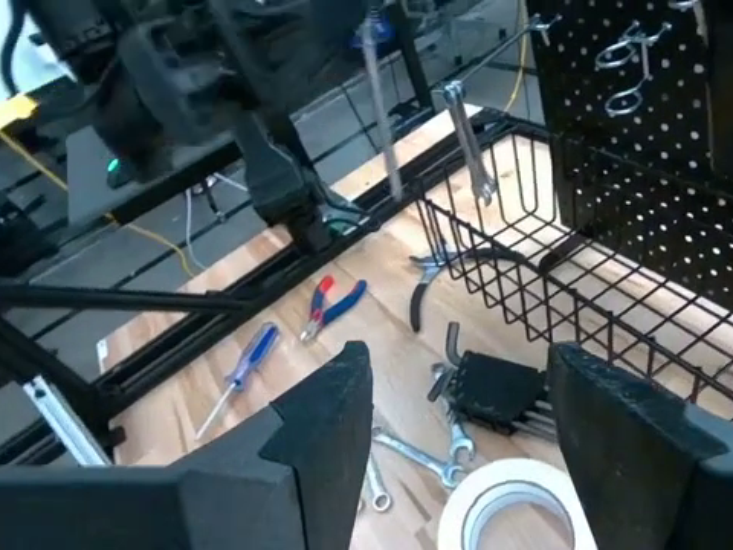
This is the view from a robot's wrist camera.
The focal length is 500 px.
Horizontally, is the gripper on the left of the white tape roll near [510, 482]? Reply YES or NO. YES
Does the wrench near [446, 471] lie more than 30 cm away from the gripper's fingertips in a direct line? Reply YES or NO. YES
